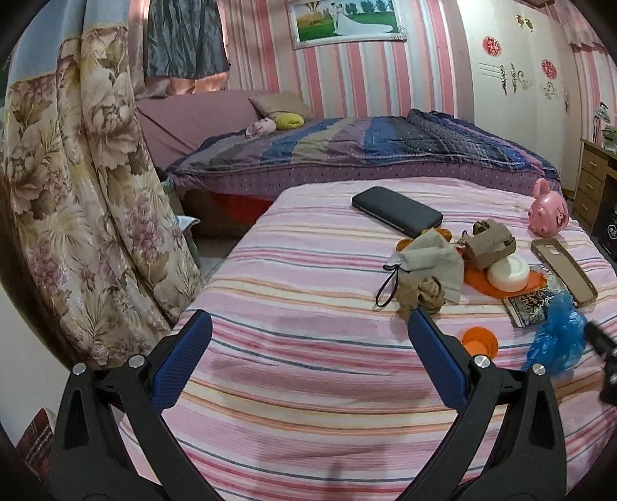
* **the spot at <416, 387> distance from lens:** 6.0in
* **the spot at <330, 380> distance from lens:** 6.8in
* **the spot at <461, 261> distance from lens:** 9.3in
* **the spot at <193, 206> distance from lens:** 51.1in
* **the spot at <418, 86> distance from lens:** 81.0in
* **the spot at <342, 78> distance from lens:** 90.0in
